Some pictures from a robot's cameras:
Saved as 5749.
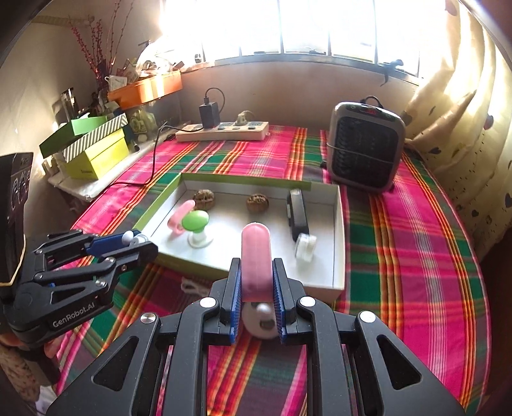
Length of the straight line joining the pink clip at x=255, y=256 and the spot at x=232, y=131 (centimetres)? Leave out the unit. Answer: 41
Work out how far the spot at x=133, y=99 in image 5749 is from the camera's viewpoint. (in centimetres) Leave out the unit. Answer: 46
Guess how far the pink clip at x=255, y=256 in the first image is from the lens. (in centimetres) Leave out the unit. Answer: 11
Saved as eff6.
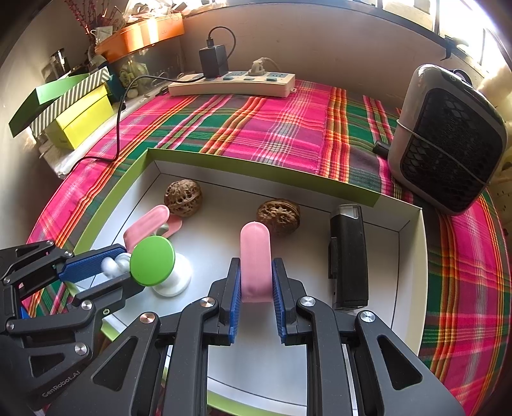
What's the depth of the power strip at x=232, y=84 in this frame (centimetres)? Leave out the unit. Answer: 29
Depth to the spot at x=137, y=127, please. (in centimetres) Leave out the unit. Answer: 27
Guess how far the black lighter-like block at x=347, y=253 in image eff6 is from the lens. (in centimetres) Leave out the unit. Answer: 10
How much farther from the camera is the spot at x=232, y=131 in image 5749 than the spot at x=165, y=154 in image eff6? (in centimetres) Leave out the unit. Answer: 29
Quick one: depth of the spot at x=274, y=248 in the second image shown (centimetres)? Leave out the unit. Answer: 14
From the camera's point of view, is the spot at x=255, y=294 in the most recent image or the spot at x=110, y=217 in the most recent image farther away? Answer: spot at x=110, y=217 in the most recent image
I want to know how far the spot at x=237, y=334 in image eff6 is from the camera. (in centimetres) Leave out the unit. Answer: 11
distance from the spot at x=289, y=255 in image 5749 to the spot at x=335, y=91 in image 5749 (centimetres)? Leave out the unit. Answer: 50
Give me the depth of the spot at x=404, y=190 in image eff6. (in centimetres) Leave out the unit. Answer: 16
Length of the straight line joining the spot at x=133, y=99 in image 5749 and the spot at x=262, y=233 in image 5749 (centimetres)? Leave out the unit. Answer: 64
